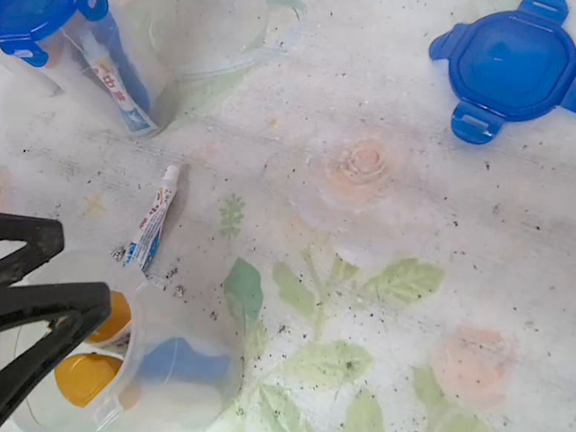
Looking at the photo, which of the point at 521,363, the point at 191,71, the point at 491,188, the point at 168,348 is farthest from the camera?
the point at 191,71

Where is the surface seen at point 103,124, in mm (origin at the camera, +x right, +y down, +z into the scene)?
(-182, -85, 487)

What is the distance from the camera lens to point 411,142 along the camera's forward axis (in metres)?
0.379

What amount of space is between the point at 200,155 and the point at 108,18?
128mm

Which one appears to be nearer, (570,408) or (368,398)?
(570,408)

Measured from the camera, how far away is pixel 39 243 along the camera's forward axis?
0.222 metres

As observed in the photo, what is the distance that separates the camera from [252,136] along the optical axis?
0.426 meters

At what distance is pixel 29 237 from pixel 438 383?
0.801 feet

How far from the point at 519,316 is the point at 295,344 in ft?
0.474

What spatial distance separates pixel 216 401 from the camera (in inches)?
13.23

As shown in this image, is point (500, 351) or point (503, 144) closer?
point (500, 351)

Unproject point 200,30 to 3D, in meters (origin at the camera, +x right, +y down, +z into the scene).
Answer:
(-0.088, -0.175, 0.492)

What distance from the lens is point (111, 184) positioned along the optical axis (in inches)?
17.93

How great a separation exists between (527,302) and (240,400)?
0.196 metres

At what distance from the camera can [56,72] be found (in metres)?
0.374

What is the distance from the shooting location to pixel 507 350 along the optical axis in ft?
1.023

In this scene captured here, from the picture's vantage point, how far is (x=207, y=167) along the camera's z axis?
1.406 ft

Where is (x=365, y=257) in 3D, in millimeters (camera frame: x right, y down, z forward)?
(54, 27, 359)

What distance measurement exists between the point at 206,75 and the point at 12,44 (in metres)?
0.173

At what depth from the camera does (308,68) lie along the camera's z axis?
43.4 cm

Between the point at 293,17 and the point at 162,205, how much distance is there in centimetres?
20.3

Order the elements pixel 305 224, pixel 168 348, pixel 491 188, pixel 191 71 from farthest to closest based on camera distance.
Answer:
pixel 191 71
pixel 305 224
pixel 491 188
pixel 168 348

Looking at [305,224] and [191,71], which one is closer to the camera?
[305,224]
